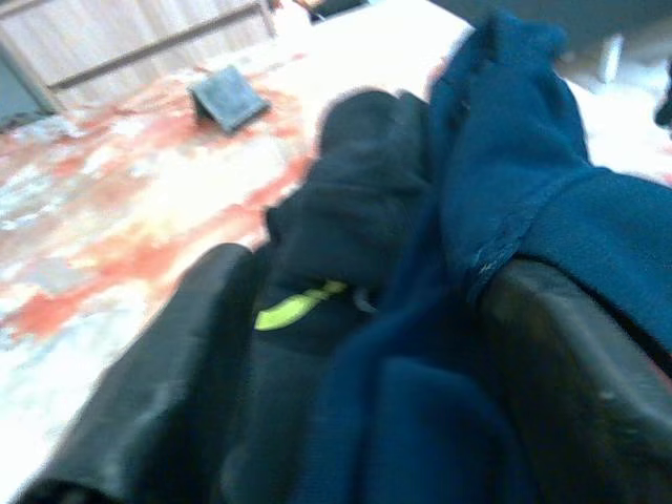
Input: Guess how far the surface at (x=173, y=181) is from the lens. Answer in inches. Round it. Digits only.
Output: 14
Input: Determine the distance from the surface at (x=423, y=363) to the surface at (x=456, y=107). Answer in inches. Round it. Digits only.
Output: 3
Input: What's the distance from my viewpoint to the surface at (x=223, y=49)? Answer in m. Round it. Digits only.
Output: 0.96
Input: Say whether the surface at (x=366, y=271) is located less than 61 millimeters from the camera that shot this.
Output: no
